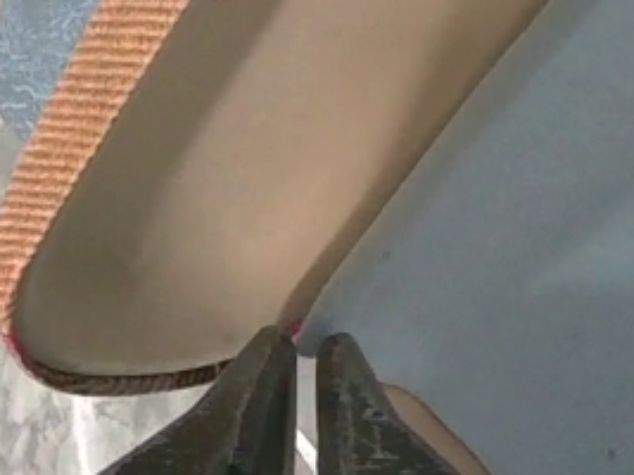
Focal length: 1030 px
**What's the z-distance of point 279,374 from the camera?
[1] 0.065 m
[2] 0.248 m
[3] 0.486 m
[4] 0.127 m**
[4] 0.127 m

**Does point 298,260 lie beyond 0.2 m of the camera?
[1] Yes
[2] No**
[2] No

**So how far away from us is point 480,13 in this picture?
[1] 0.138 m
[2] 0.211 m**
[1] 0.138 m

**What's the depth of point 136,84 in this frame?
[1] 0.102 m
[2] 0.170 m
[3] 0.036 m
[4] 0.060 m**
[1] 0.102 m

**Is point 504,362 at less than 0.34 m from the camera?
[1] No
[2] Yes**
[2] Yes

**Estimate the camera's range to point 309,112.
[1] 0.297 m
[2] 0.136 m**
[2] 0.136 m

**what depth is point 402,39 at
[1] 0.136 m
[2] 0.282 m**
[1] 0.136 m

